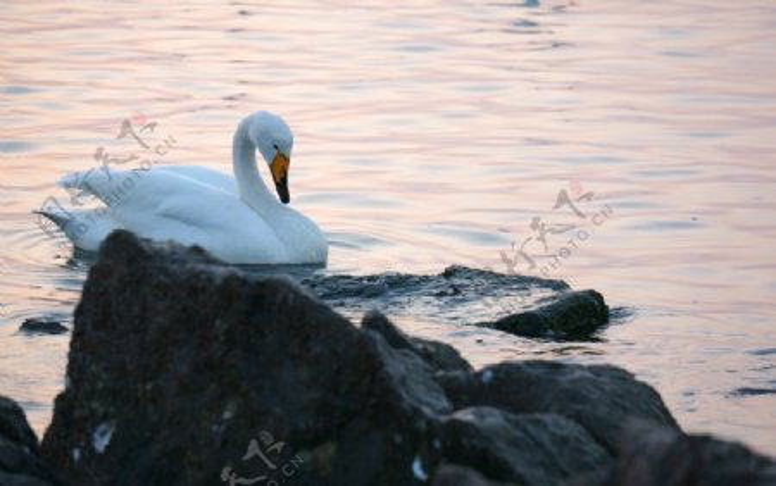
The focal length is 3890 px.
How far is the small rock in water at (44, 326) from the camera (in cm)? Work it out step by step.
Endpoints: (19, 326), (68, 329)
Actual size ~ 24.3 cm
Apparent size = sqrt((68 - 19)**2 + (329 - 326)**2) = 49 px
Distance from the camera = focal length * actual size / apparent size = 3890 * 24.3 / 49 = 1929.1 cm
